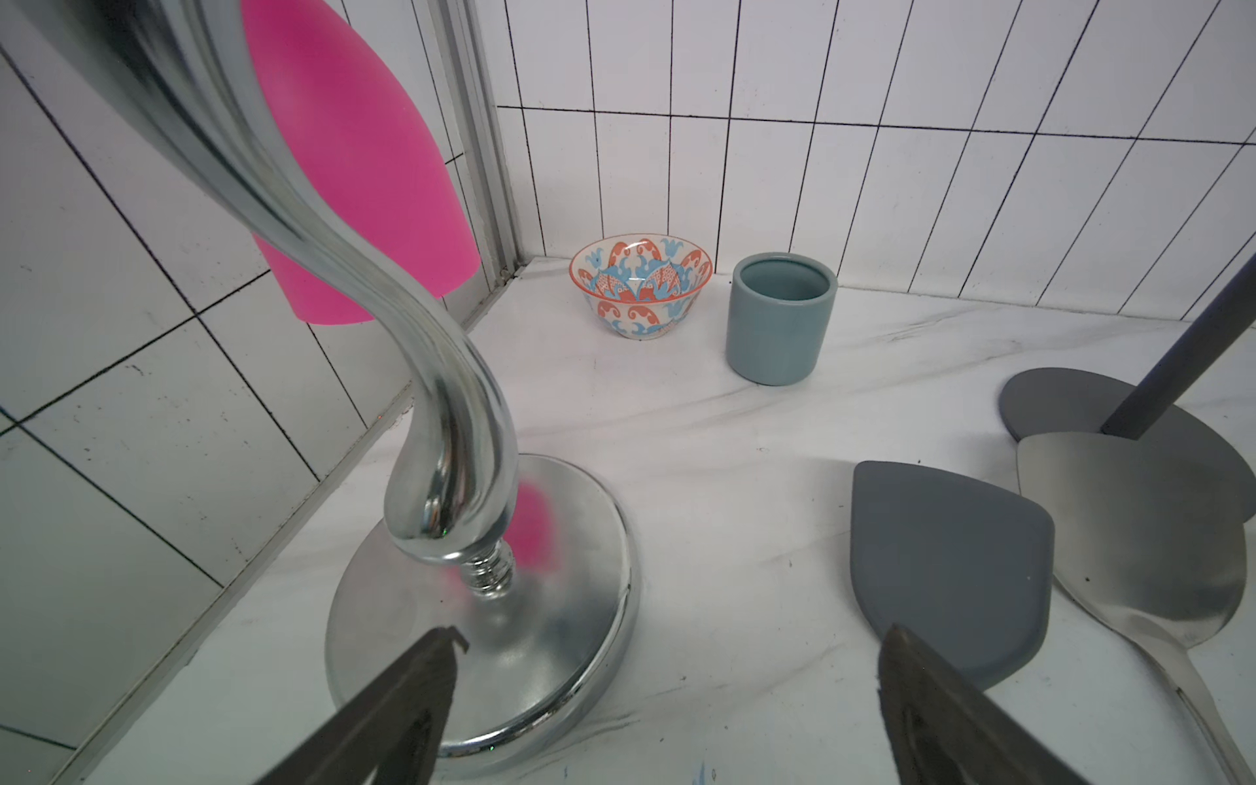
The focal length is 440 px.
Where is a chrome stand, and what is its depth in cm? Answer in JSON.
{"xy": [564, 598], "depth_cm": 20.4}
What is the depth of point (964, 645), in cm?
19.9
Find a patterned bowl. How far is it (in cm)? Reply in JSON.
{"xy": [640, 285], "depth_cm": 41.1}
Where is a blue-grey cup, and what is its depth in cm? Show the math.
Position in the image: (780, 316)
Edge pixels: (766, 385), (789, 254)
Span in the image = √((789 - 766)² + (385 - 254)²) = 133 px
Real span ≈ 9.6 cm
Distance from the camera = focal length × real span / span in the image = 440 × 9.6 / 133 = 31.8 cm
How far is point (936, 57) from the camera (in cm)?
35.9
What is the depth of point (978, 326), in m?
0.394
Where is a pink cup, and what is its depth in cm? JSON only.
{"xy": [367, 156], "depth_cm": 16.9}
